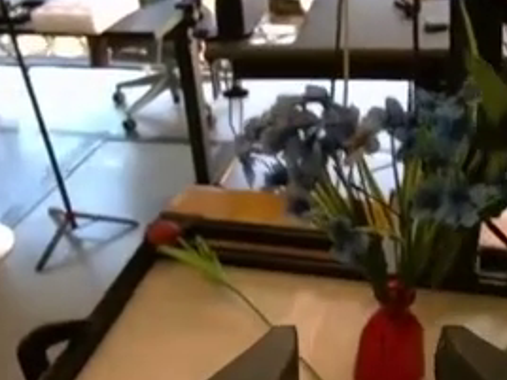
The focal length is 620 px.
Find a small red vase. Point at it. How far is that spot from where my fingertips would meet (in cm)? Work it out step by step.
Where the fingertips would meet: at (372, 353), depth ≈ 11.0 cm
Small red vase: at (388, 373), depth ≈ 56.6 cm
Ahead = object depth - fingertip depth = 56.6 - 11.0 = 45.6 cm
Right of the fingertips ≈ 5.7 cm
Down from the fingertips ≈ 9.8 cm
Total distance = √(ahead² + right² + down²) = √(45.6² + 5.7² + 9.8²) = 47.0 cm
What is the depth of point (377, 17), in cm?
107.6
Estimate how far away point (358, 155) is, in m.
0.440
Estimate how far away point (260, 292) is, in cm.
71.9
